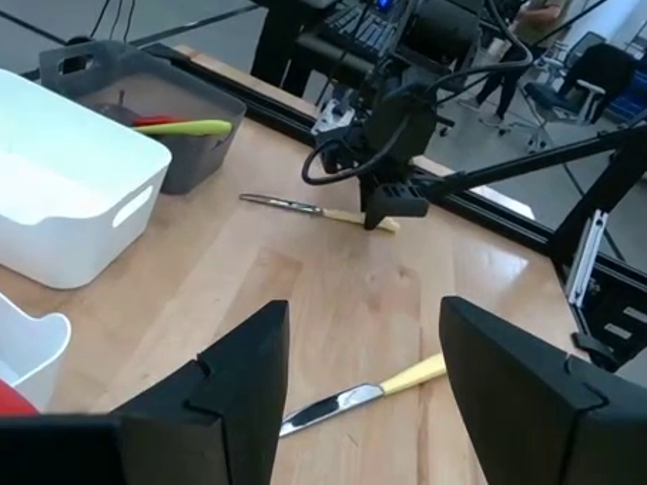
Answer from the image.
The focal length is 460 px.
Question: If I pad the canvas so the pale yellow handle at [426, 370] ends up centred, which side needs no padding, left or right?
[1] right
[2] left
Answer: 2

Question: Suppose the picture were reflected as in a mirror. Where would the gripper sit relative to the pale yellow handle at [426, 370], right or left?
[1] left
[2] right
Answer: 2

